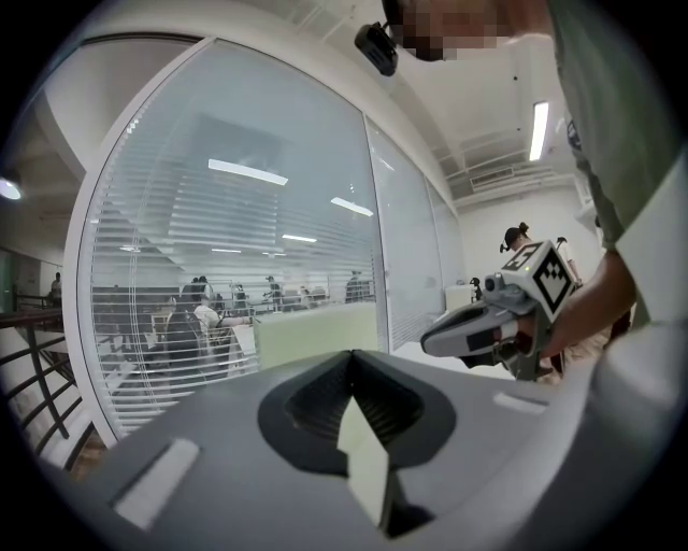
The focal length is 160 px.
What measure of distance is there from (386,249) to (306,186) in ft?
1.542

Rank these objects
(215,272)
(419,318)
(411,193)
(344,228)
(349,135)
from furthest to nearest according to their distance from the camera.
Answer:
(411,193) → (419,318) → (349,135) → (344,228) → (215,272)

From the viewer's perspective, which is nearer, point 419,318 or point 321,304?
point 321,304

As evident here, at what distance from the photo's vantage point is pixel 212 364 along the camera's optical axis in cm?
29.0

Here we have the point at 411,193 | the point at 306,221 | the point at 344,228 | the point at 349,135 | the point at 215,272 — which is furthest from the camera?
the point at 411,193

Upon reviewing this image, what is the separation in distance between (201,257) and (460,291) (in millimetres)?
1669

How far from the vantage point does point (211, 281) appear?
12.55 inches

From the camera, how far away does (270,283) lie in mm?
422

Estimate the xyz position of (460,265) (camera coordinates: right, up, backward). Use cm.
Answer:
(184.5, 10.6, -224.3)

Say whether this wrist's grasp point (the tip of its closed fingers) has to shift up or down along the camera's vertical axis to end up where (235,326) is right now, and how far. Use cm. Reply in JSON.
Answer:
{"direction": "down", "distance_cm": 8.1}

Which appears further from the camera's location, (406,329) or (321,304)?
(406,329)

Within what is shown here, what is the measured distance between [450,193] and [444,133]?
3.965 ft

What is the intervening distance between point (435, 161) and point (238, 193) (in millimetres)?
3062

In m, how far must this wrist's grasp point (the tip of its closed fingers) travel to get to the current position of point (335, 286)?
0.464

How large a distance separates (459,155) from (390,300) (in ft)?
9.985

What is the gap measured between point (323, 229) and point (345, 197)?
20.6cm

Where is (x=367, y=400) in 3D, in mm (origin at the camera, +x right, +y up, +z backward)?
(14, -77, -82)

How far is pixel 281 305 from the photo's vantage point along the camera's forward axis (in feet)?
1.428

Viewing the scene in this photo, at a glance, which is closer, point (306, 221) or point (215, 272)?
point (215, 272)

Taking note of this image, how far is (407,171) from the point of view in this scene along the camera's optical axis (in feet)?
3.990

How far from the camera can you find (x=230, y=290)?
1.145ft

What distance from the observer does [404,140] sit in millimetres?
1320

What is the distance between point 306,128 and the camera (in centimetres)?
54.6

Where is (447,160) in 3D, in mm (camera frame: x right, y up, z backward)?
(1822, 1952, -2229)

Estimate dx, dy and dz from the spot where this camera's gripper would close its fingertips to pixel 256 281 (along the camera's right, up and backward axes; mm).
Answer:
(-238, 29, -287)

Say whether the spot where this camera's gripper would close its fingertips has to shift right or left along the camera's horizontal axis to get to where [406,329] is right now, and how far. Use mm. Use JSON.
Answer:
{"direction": "right", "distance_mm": 342}

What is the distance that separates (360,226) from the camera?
696 millimetres
